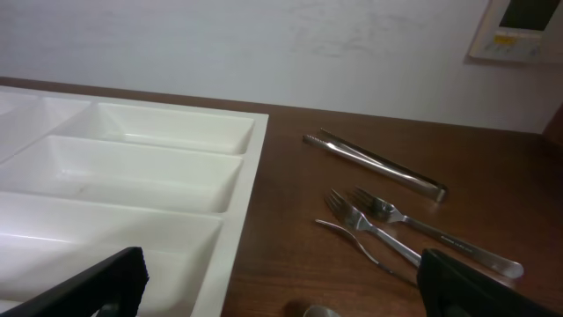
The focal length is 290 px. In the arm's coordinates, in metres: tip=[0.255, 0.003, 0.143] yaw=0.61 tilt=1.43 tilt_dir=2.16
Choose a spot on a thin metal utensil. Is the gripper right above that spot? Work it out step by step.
Thin metal utensil: pixel (335, 227)
Spot straight below the gripper: below the picture
Error right in the picture ≈ 0.078 m
Error up in the picture ≈ 0.170 m
Picture right, in the arm's axes = (cos(yaw), sin(yaw)) = (cos(0.61), sin(0.61)) = (0.820, 0.573)
Picture up, in the arm's axes = (-sin(yaw), cos(yaw)) = (-0.573, 0.820)
Move = error right · picture right + error up · picture up = 0.078 · (0.820, 0.573) + 0.170 · (-0.573, 0.820) = (-0.033, 0.184) m
Goal = tip + move = (0.255, 0.003) + (-0.033, 0.184) = (0.222, 0.187) m
Length of the move = √((-0.033)² + 0.184²) = 0.187 m
Lined up (within 0.02 m)? 0.187 ≥ 0.02, so no
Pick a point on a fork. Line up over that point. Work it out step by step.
Fork: pixel (383, 211)
Spot straight below the gripper: below the picture
Error right in the picture ≈ 0.139 m
Error up in the picture ≈ 0.192 m
Picture right, in the arm's axes = (cos(yaw), sin(yaw)) = (cos(0.61), sin(0.61)) = (0.820, 0.573)
Picture up, in the arm's axes = (-sin(yaw), cos(yaw)) = (-0.573, 0.820)
Move = error right · picture right + error up · picture up = 0.139 · (0.820, 0.573) + 0.192 · (-0.573, 0.820) = (0.004, 0.237) m
Goal = tip + move = (0.255, 0.003) + (0.004, 0.237) = (0.259, 0.240) m
Length of the move = √(0.004² + 0.237²) = 0.237 m
Lined up already (within 0.02 m)? 0.237 ≥ 0.02, so no
